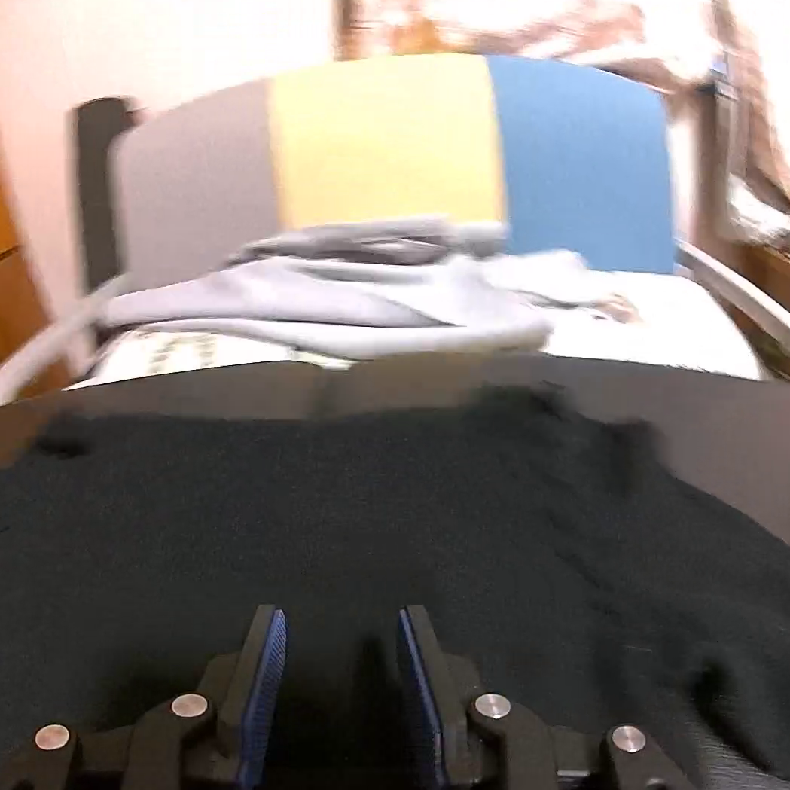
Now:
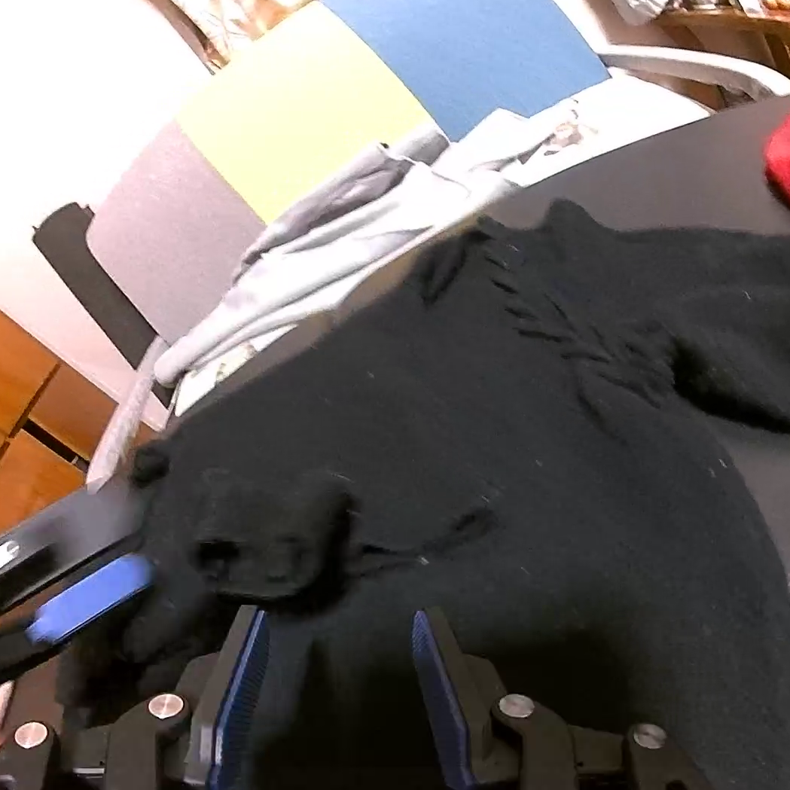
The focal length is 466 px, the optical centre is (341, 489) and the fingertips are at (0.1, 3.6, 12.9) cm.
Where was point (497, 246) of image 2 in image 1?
[558, 426]
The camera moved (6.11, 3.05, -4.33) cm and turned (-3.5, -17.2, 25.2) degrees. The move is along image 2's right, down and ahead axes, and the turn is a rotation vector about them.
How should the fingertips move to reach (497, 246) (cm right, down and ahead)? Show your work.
Match in image 1: (558, 426)
Lens distortion: large, but it mostly cancels out here
With the camera's turn undone = (558, 426) rotated by (3.5, 17.2, -25.2) degrees = (693, 240)
Shift in x = 693 − 497 = 196 px
Pixels from centre = 693 − 341 = 352 px
Depth = (focal length × move right − pixels from centre × move ahead) / shift = (466 × 6.11 − 352 × (-4.33)) / 196 = (2847.26 − (-1524.16)) / 196 = 4371.42 / 196 = 22.3 cm
Right of the camera ≈ 8.7 cm
Down from the camera ≈ -13.5 cm
From the fingertips = (right, down, depth) − fingertips = (8.7, -13.5, 22.3) − (0.1, 3.6, 12.9) = (8.6, -17.1, 9.4) cm
Between the fingers? no
